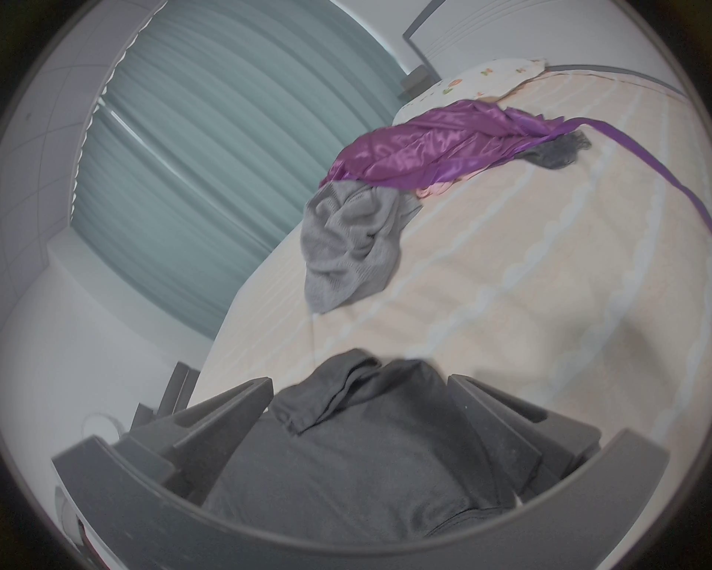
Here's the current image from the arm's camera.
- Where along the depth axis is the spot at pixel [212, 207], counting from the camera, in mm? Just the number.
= 1237
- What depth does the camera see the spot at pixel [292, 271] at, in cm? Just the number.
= 54.3
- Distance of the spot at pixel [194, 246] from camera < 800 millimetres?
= No.
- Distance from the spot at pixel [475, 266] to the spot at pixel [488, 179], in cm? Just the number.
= 15.1
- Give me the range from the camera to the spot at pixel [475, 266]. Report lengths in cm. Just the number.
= 15.7
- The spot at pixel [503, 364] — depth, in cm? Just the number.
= 10.0
